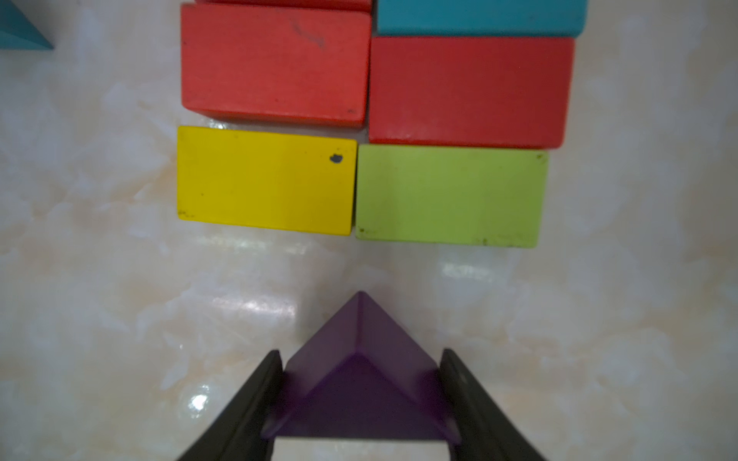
longest extent of the green brick at <465, 196> (cm): 6.1
the green brick at <465, 196> camera depth (cm): 8.5
